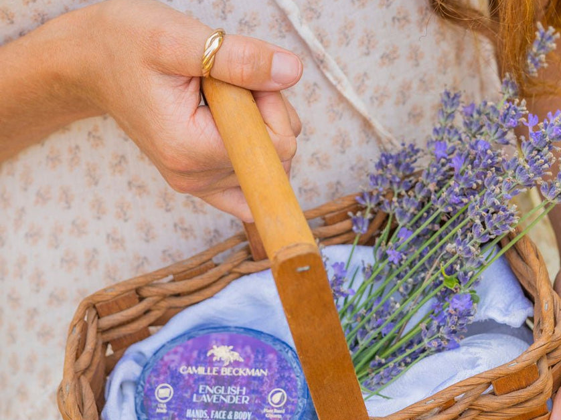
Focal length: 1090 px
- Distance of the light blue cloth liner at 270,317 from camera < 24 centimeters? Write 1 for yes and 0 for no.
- 0
